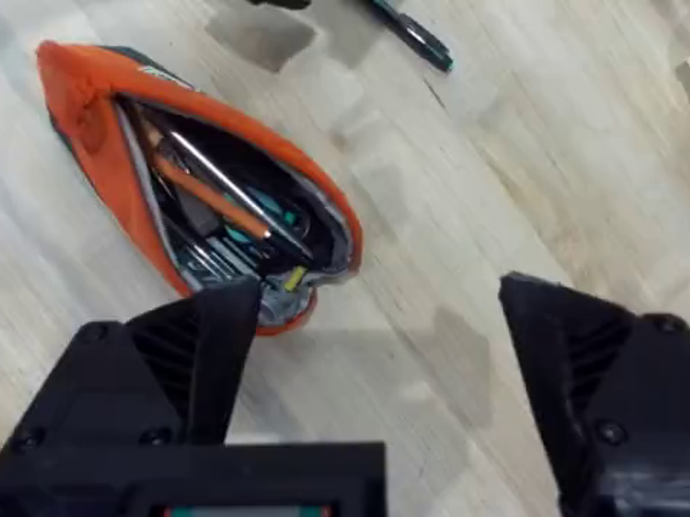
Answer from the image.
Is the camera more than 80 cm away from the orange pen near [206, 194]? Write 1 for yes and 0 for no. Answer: 0
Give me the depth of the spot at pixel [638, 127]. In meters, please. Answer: That's 0.421 m.
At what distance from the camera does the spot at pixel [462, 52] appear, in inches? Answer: Depth: 16.1 in.
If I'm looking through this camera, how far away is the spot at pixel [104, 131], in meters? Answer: Maybe 0.310 m.
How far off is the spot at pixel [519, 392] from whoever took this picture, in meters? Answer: 0.393 m, roughly.
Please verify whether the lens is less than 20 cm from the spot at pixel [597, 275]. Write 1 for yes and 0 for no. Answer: 0
